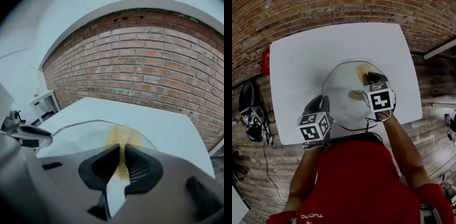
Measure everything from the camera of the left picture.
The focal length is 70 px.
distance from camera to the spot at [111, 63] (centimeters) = 45.2
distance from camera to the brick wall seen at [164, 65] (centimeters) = 28.7
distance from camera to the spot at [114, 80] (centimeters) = 51.6
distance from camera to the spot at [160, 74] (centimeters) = 33.2
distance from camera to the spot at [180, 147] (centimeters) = 14.5
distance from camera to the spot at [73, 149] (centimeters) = 19.9
